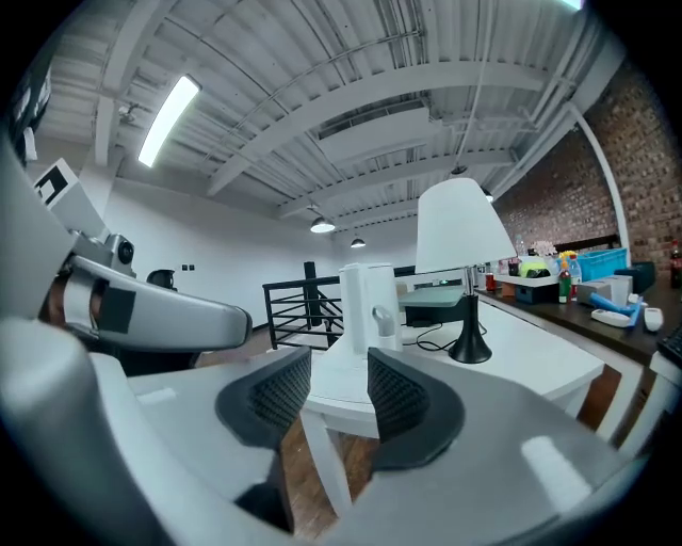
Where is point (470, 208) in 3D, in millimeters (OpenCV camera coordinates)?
(221, -107, 219)

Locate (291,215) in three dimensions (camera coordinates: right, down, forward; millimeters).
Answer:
(-1361, -1550, 4250)

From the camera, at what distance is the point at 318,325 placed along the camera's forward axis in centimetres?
268.6

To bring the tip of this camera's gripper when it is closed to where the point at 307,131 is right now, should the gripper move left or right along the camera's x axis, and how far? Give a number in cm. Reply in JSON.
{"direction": "left", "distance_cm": 43.9}

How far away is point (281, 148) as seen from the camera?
1.995 m

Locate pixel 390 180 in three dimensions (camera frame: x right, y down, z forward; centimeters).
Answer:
(95.4, -172.7, 275.1)

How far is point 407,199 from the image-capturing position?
13.927 ft

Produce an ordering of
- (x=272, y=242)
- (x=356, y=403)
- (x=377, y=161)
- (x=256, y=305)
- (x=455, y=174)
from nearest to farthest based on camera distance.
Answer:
1. (x=356, y=403)
2. (x=455, y=174)
3. (x=377, y=161)
4. (x=256, y=305)
5. (x=272, y=242)

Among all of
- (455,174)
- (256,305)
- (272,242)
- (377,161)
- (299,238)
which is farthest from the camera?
(299,238)

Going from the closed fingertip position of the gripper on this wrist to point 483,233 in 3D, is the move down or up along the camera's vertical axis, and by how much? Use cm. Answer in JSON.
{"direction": "up", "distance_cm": 11.4}

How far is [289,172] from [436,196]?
306.9 centimetres

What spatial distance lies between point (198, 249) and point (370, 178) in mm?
3345

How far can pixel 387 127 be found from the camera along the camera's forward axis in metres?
1.495

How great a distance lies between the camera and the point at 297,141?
1.910m

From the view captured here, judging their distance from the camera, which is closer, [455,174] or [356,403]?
[356,403]

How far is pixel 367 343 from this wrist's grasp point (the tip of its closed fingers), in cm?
16.9

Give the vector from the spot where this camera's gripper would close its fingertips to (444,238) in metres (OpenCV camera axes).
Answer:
(0.188, -0.111, 0.141)

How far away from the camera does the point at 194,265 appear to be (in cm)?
206.0

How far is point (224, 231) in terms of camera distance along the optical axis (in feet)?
8.404

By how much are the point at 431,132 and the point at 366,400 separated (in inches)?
102.94

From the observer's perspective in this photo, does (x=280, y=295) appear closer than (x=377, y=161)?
No

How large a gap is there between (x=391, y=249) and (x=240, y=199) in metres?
4.339

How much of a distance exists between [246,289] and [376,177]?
132.65 inches

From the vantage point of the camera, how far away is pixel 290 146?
199.3 centimetres

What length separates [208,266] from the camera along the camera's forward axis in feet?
7.452

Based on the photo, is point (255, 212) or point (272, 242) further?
point (272, 242)

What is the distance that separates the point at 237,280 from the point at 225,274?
0.866 feet
